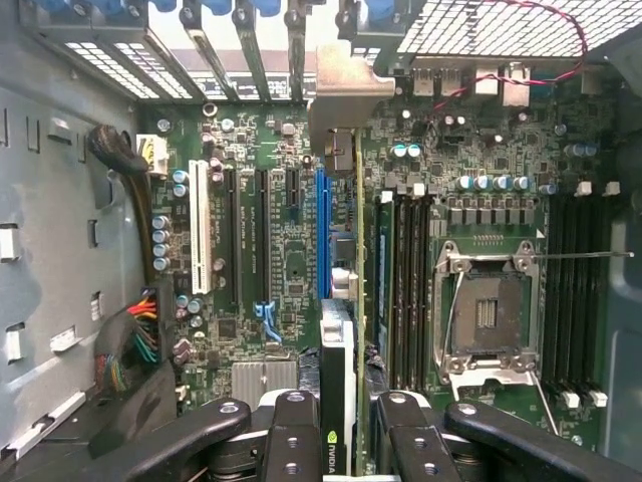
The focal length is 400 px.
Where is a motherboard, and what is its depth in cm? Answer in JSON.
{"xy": [477, 186], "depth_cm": 26.6}
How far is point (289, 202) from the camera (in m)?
0.258
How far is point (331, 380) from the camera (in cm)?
12.5
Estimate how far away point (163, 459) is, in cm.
7.9
